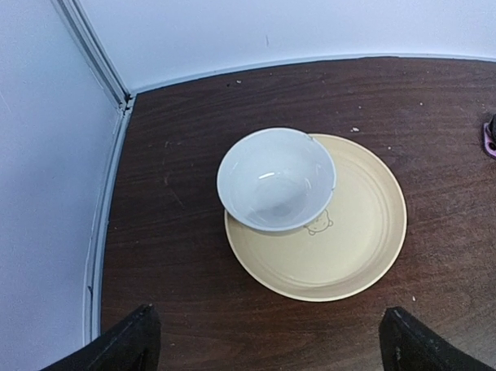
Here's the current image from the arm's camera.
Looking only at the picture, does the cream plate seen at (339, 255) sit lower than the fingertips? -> No.
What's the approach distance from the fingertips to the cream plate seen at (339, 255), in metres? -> I'd say 0.162 metres.
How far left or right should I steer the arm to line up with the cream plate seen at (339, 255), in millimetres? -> Probably 74 millimetres to the right.
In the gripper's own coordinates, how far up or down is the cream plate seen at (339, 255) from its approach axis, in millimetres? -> Go 98 millimetres down.
